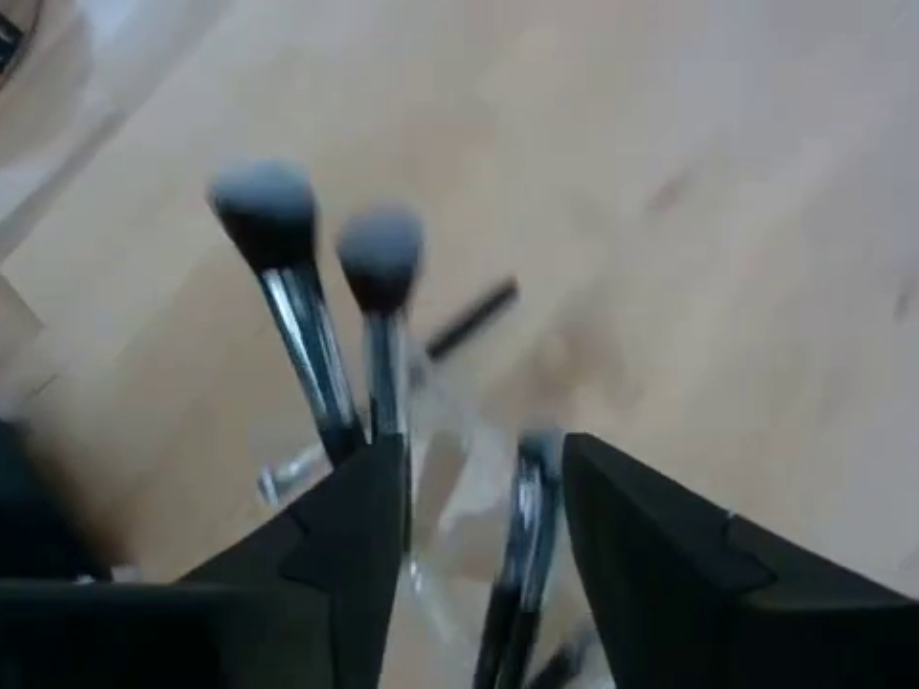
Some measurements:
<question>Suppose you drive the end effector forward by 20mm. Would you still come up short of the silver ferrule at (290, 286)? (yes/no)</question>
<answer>yes</answer>
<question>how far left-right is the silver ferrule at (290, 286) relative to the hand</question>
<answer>left by 38mm</answer>
